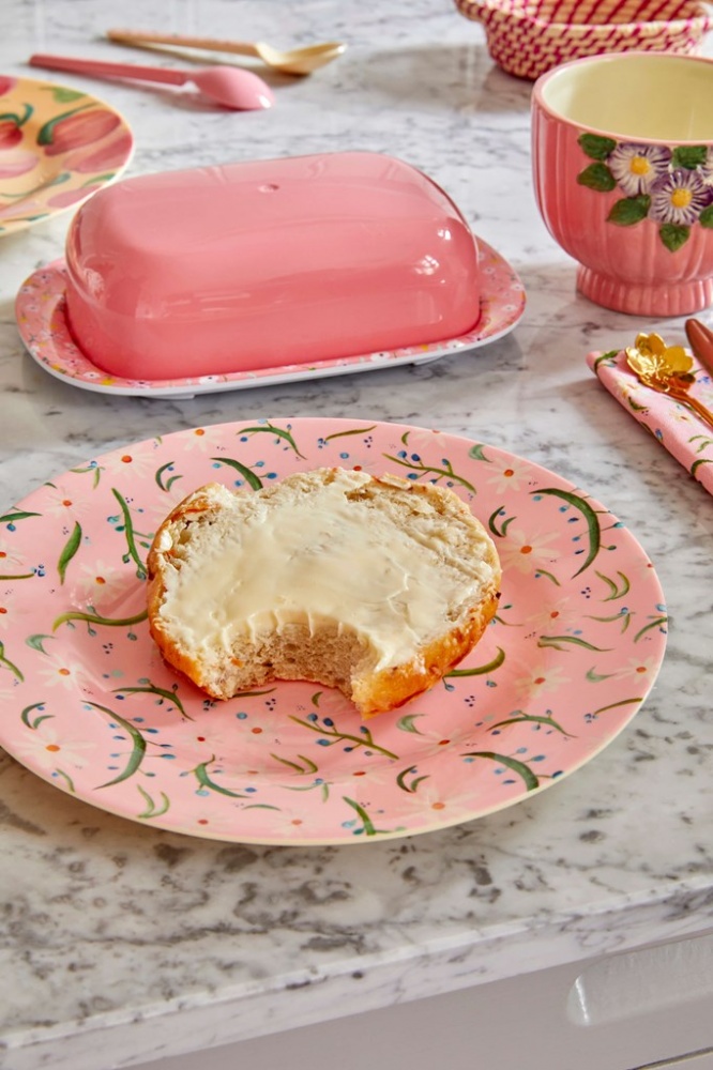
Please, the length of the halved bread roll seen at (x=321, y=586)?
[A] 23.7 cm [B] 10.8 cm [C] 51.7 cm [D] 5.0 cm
[B] 10.8 cm
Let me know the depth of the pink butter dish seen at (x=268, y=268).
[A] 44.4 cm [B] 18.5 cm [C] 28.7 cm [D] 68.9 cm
[D] 68.9 cm
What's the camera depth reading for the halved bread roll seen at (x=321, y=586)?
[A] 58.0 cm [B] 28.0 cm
[A] 58.0 cm
